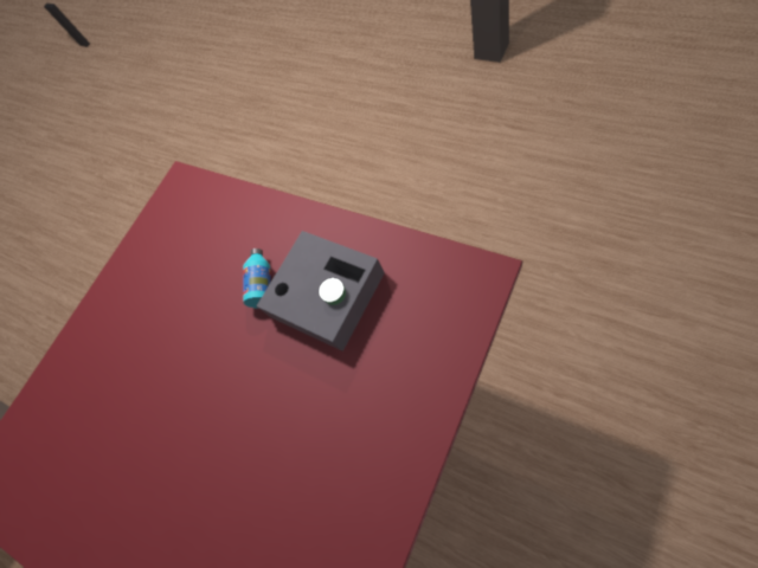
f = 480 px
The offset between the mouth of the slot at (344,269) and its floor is 2.4in.
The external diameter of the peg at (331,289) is 2.0in.
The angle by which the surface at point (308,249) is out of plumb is 90°.
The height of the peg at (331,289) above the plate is 0.9in.
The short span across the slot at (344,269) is 1.3in.
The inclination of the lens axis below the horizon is 63°.
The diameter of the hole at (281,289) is 1.3in.
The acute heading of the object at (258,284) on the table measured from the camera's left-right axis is 83°.
